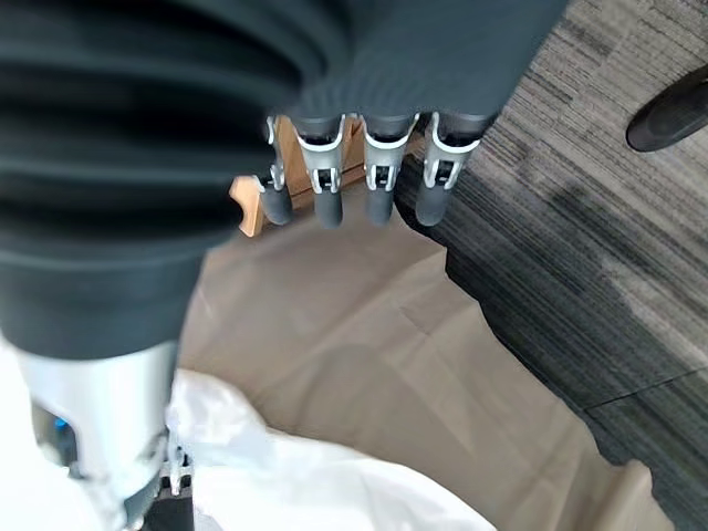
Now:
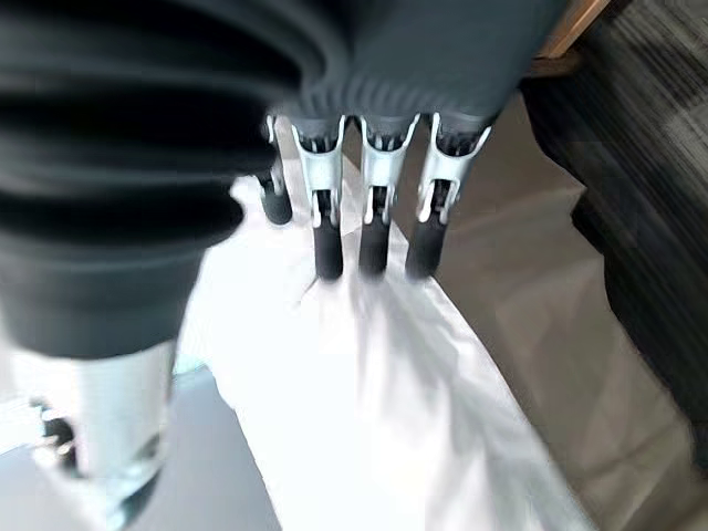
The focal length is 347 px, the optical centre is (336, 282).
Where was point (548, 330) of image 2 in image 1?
[450, 382]
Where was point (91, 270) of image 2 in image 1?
on the gripper
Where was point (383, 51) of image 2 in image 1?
on the gripper
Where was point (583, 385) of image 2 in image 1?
[490, 420]
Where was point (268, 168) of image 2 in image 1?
on the gripper
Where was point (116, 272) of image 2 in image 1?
on the gripper
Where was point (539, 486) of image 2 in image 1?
out of view
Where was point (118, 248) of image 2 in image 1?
on the gripper
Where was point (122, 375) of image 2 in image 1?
on the gripper
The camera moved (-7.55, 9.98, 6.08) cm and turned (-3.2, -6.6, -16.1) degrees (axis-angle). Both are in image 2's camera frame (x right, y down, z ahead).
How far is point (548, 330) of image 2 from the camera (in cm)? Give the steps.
In image 1: (450, 382)
Lens distortion: small
Corrected for the turn = (450, 382) rotated by (3.2, 6.6, 16.1) degrees = (462, 399)
Parallax in x = 462 - 548 = -86 px
Pixels from centre = 462 - 336 = 126 px
Depth = (focal length · move right - pixels from centre · move ahead) / parallax = (347 · (-7.55) - 126 · 6.08) / (-86) = (-2619.85 - 766.08) / (-86) = -3385.93 / (-86) = 39.4 cm
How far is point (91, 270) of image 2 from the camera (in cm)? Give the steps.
In image 1: it moves with the camera, so can't triangulate
Depth by eye ≈ 5.4 cm
